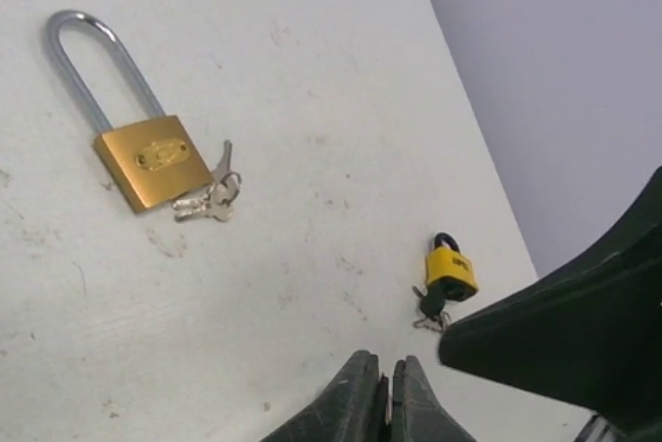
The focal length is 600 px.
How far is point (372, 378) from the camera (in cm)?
12.3
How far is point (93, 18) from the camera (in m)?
0.343
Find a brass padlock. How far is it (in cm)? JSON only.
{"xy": [149, 153], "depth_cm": 33.3}
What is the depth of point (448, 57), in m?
0.751
